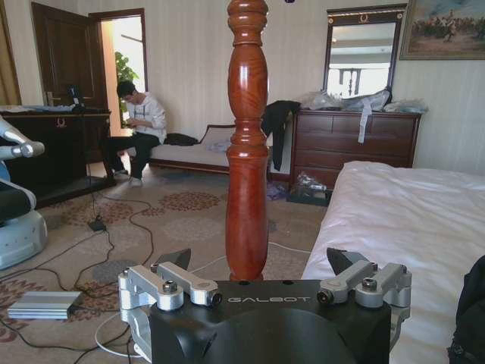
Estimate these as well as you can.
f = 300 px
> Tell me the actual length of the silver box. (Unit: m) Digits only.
0.25
